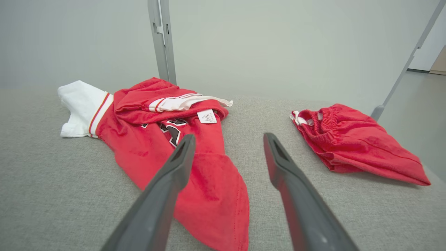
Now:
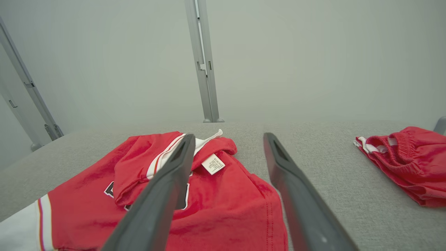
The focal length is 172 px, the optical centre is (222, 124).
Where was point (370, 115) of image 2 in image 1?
[318, 98]
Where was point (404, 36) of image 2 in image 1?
[356, 25]
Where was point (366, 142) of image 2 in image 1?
[298, 115]
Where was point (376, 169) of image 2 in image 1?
[302, 139]
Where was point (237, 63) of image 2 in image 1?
[197, 31]
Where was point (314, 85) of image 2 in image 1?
[271, 63]
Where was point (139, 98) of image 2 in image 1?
[85, 59]
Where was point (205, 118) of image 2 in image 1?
hidden
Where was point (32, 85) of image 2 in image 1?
out of view
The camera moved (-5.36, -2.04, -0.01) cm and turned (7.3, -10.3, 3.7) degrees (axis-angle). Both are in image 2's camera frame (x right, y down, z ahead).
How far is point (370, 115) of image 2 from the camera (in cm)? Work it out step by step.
In image 1: (318, 98)
Lens distortion: too large to triangulate
Depth by eye ≈ 69.4 cm
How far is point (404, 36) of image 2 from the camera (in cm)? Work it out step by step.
In image 1: (356, 25)
Lens distortion: too large to triangulate
Depth by eye ≈ 55.7 cm
